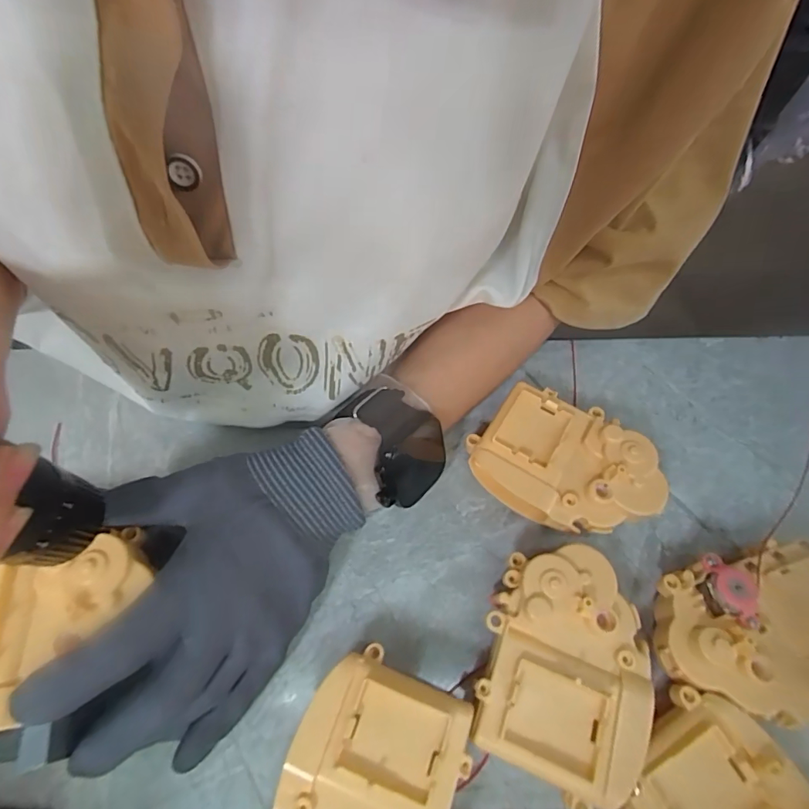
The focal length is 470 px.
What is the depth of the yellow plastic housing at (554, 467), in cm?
27.1
